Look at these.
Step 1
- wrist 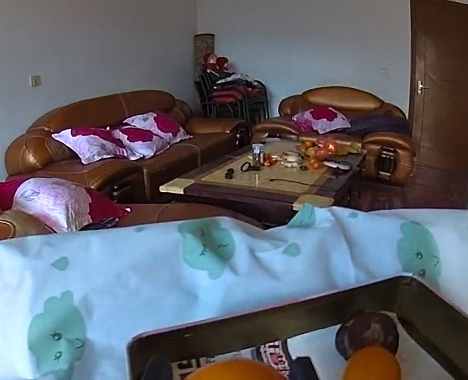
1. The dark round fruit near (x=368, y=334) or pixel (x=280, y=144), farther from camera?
pixel (x=280, y=144)
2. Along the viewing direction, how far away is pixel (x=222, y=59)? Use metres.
4.19 m
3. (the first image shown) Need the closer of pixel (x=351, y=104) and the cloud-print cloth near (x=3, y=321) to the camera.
the cloud-print cloth near (x=3, y=321)
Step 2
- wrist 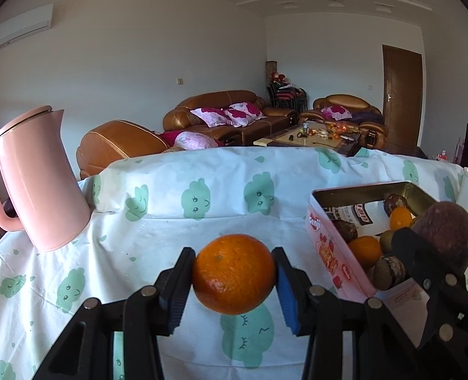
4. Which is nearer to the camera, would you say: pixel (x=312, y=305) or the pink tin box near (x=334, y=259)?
pixel (x=312, y=305)
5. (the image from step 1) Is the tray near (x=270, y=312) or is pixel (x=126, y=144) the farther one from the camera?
pixel (x=126, y=144)
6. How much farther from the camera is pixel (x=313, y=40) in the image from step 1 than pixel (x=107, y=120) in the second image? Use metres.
2.13 m
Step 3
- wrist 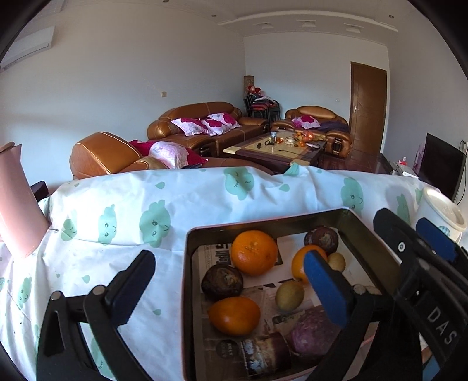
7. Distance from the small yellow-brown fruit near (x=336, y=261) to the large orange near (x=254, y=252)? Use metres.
0.09 m
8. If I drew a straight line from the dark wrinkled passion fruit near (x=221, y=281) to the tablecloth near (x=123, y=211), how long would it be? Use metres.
0.18 m
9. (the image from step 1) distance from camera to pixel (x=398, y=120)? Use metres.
3.35 m
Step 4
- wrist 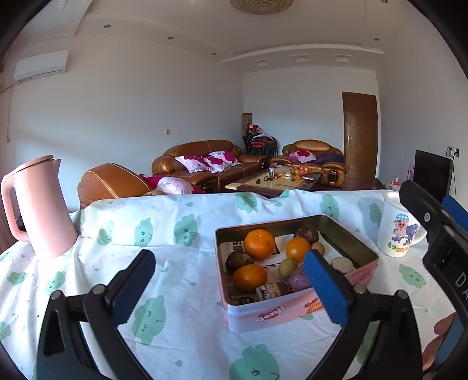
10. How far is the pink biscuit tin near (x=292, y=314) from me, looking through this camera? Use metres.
0.15 m
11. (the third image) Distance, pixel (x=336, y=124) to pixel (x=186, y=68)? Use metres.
2.92 m
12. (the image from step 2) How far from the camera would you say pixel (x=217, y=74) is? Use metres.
2.98 m
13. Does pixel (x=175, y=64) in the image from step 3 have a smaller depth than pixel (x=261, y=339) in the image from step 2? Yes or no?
no
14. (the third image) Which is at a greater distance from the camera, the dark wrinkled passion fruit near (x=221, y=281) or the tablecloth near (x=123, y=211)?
the tablecloth
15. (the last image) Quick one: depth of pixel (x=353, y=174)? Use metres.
3.49 m
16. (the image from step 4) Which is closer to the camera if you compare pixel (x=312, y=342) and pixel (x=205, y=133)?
pixel (x=312, y=342)
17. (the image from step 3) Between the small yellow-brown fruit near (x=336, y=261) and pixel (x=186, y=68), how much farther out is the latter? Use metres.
2.28 m
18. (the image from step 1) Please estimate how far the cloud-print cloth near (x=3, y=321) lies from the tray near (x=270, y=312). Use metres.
0.19 m
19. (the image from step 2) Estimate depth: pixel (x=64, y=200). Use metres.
0.24 m
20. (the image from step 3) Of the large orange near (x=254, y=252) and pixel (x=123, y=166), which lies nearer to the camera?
the large orange near (x=254, y=252)
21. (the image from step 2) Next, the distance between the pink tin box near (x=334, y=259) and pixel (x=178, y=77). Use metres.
2.95 m
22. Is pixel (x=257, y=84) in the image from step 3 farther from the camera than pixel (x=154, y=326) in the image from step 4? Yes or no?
yes
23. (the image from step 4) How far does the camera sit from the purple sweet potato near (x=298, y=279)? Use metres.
0.17 m
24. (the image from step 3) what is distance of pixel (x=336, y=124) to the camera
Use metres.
2.74 m
